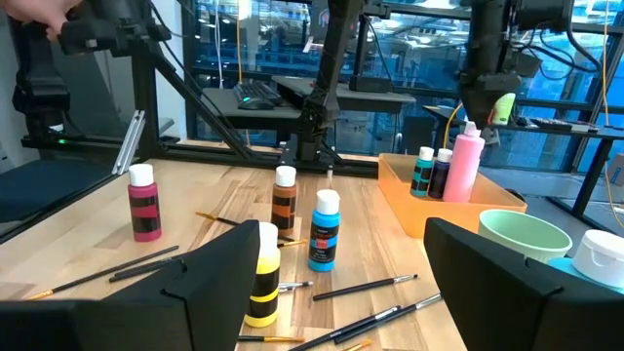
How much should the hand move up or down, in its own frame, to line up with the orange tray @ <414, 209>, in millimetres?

It's 157 mm down.

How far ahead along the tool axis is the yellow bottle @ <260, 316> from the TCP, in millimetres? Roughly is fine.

Approximately 136 mm.

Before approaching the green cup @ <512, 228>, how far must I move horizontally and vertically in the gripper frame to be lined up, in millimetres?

Go 207 mm right and 124 mm down.

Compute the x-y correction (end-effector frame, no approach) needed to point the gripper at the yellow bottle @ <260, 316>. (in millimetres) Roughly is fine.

That's 65 mm left and 174 mm down.

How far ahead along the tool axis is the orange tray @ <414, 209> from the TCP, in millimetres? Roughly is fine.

Roughly 327 mm.

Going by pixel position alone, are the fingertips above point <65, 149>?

No.

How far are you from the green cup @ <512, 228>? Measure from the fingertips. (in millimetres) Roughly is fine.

322 mm in a straight line.

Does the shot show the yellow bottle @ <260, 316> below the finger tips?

Yes.

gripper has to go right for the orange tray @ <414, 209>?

Yes

